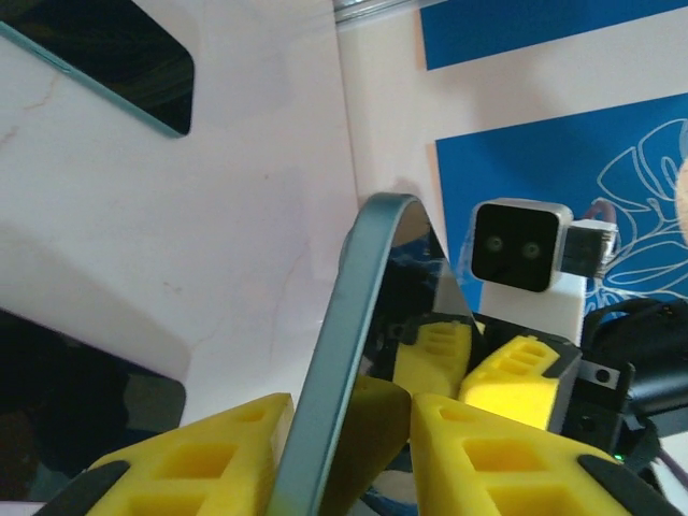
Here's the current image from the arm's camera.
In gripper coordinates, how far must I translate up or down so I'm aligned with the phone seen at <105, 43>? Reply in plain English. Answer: For the arm to point straight at the phone seen at <105, 43>, its up/down shift in the gripper's own frame is 0.079 m up.
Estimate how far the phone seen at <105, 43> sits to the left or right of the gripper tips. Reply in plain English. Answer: Compared with the fingertips, the phone seen at <105, 43> sits off to the side by 0.142 m to the left.
